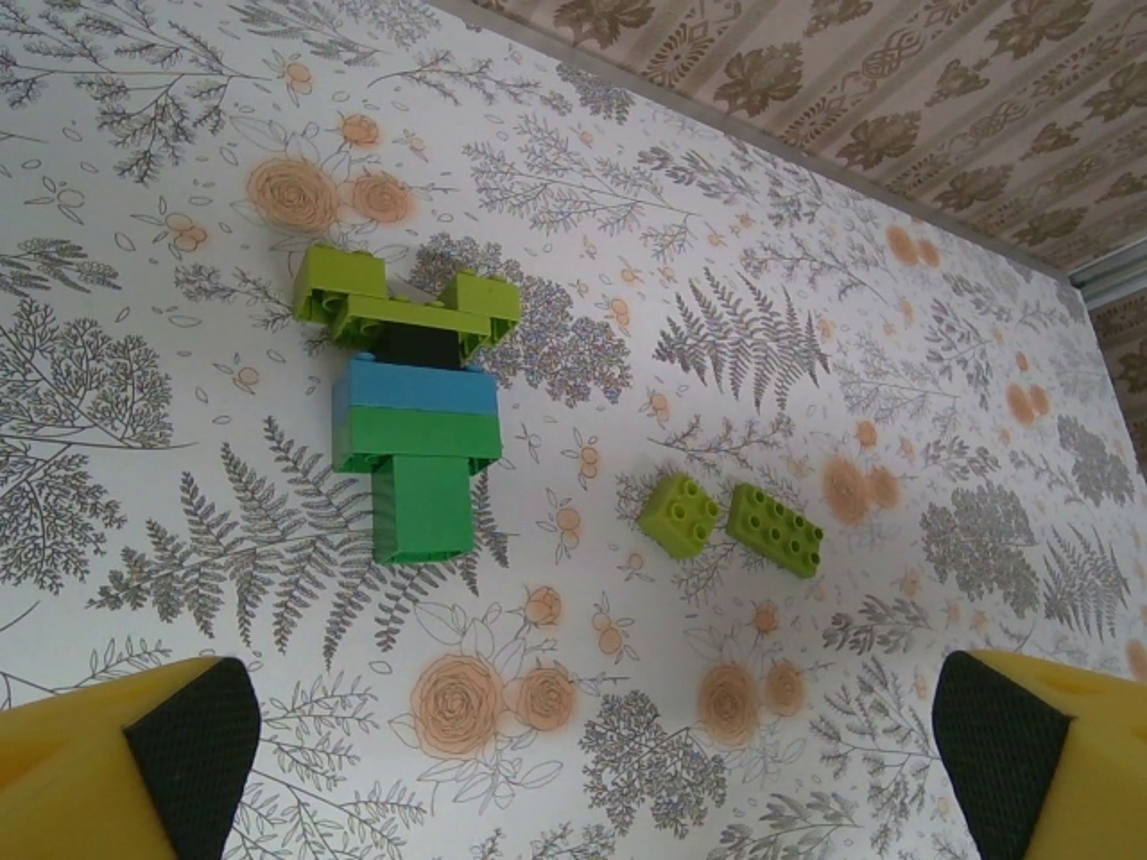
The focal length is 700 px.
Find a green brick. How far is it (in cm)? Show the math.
Position in the image: (423, 518)
Edges: (374, 510), (470, 507)
Span in the image = √((470 - 374)² + (510 - 507)²) = 96 px
Real span ≈ 3.9 cm
Distance = focal length · real span / span in the image = 700 · 3.9 / 96 = 28.4 cm
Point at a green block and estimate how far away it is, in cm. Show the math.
Position in the image: (678, 518)
Edges: (653, 492), (707, 540)
Span in the image = √((707 - 653)² + (540 - 492)²) = 72 px
Real span ≈ 3.6 cm
Distance = focal length · real span / span in the image = 700 · 3.6 / 72 = 35.0 cm
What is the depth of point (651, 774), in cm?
32.2
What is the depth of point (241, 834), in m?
0.236
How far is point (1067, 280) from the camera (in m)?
0.776
